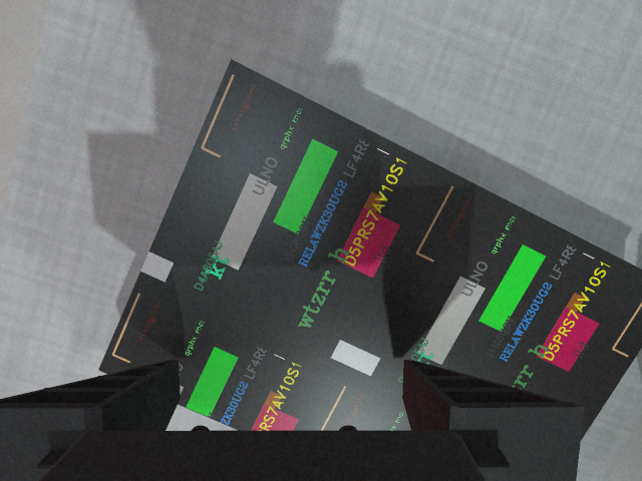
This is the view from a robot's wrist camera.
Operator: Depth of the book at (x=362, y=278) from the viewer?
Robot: 0.149 metres.
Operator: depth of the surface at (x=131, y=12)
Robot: 0.157 metres.
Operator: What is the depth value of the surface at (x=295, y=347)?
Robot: 0.153 metres.
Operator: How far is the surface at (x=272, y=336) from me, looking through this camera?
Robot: 0.152 metres.
